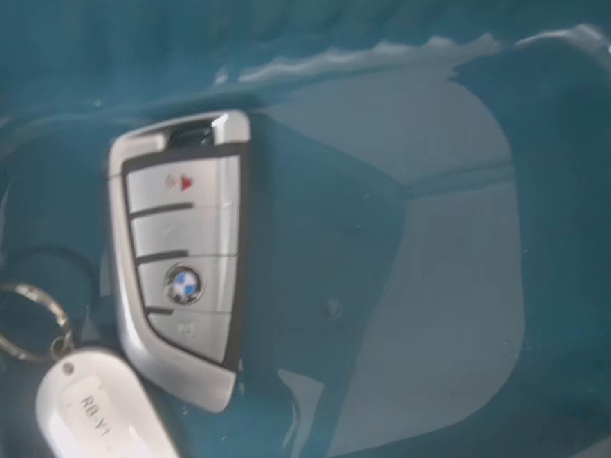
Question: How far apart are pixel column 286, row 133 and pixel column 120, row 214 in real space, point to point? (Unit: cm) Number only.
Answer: 5.7

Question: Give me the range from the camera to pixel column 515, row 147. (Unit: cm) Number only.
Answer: 17.4

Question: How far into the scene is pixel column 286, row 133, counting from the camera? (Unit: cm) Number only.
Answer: 15.1

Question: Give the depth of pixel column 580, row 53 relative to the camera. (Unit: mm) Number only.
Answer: 181

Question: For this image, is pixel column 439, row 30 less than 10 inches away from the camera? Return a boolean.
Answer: true

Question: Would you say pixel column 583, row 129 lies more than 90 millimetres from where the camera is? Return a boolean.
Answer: true

